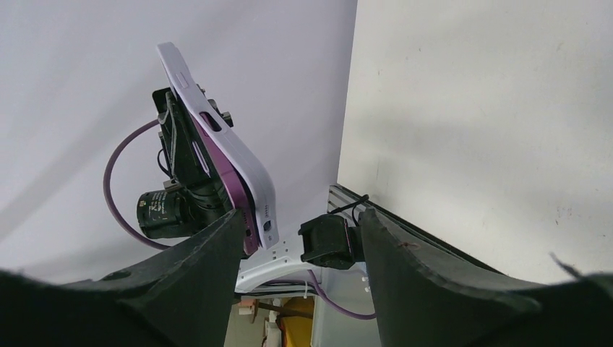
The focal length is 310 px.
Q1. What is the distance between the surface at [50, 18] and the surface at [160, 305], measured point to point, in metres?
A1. 0.825

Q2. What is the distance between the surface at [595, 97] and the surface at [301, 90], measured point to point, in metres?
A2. 0.605

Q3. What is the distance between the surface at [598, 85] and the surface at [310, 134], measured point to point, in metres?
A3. 0.607

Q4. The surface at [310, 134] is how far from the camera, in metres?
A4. 0.813

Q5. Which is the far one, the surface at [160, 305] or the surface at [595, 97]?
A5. surface at [595, 97]

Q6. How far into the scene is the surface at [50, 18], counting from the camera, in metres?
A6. 0.628

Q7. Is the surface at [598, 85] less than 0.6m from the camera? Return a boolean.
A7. true

